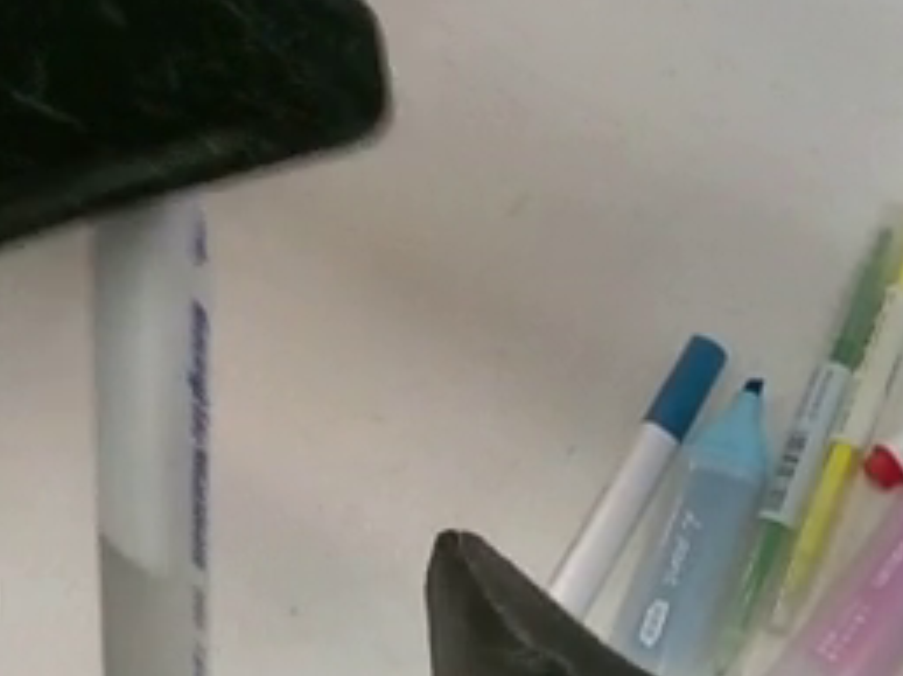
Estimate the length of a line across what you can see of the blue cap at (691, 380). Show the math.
Real size ≈ 3.1 cm
Endpoints: (661, 430), (716, 340)
Size in the image = √((716 - 661)² + (430 - 340)²) = 105 px
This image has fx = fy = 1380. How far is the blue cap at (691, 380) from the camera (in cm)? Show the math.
Distance = focal length × real size / size in the image = 1380 × 3.1 / 105 = 40.7 cm
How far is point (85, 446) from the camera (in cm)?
49.8
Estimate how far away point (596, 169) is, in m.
0.445
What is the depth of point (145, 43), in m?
0.115
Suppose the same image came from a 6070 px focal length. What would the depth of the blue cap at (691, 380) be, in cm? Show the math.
Distance = focal length × real size / size in the image = 6070 × 3.1 / 105 = 179.2 cm
